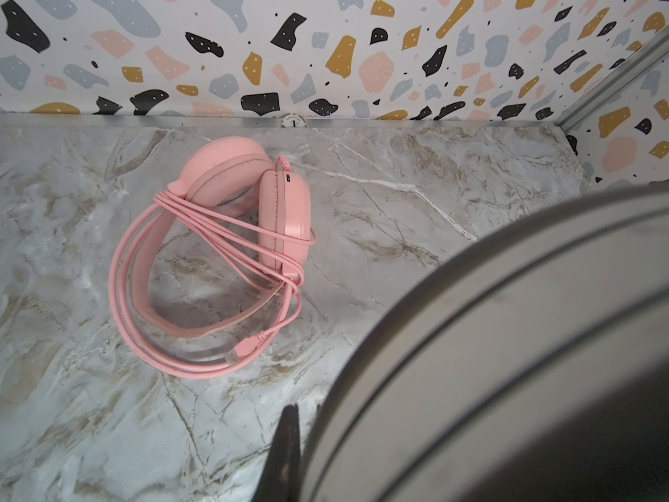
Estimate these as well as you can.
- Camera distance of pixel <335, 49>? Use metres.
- 0.387 metres.
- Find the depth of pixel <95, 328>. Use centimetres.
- 25.6 centimetres.
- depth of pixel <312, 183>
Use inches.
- 15.7 inches.
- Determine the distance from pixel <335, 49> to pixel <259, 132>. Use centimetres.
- 14.3 centimetres.
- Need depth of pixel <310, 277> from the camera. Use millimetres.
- 345 millimetres.
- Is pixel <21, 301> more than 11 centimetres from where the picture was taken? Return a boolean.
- True
